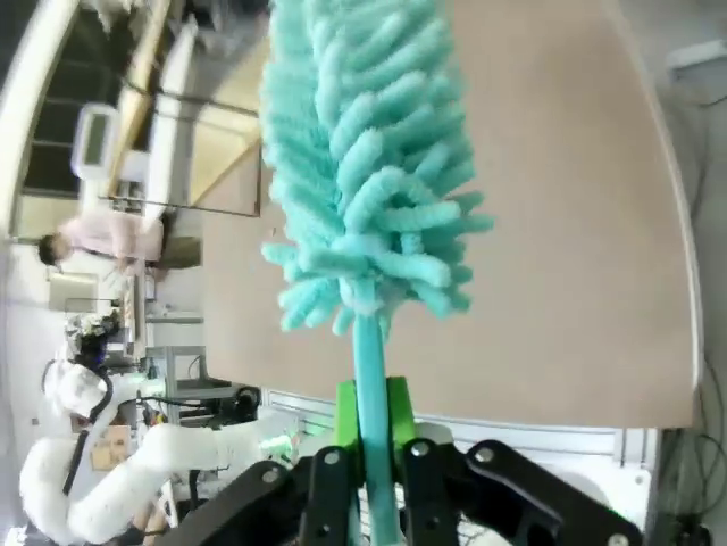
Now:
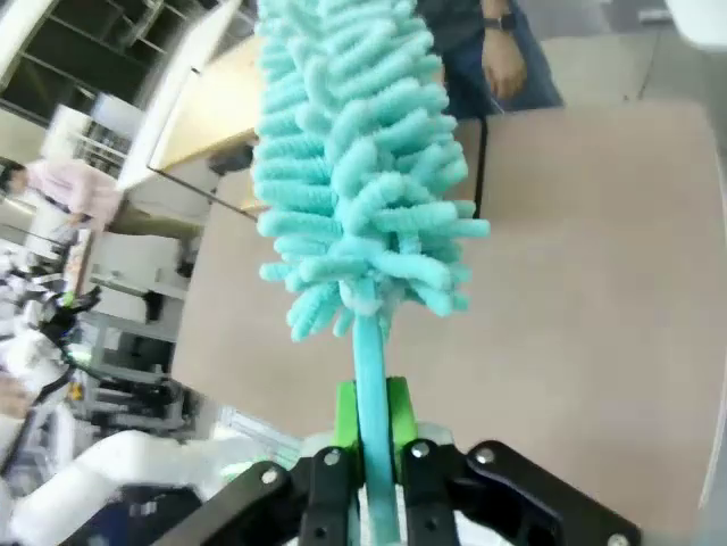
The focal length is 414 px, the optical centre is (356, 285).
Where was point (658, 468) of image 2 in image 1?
[605, 337]
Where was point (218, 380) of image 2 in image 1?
[239, 365]
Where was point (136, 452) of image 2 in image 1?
[170, 444]
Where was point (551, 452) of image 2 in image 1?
[486, 345]
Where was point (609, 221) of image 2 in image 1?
[488, 92]
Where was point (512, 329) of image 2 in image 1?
hidden
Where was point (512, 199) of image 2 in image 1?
hidden
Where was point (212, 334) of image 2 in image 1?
[230, 328]
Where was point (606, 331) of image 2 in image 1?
[505, 200]
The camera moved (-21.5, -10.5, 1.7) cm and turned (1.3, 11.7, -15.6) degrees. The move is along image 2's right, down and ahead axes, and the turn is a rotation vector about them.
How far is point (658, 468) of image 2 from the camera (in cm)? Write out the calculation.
Match in image 1: (605, 337)
Lens distortion: too large to triangulate
Depth ~ 35.8 cm
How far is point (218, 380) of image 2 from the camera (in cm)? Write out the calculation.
Match in image 1: (239, 365)
Lens distortion: too large to triangulate
Depth ~ 87.6 cm
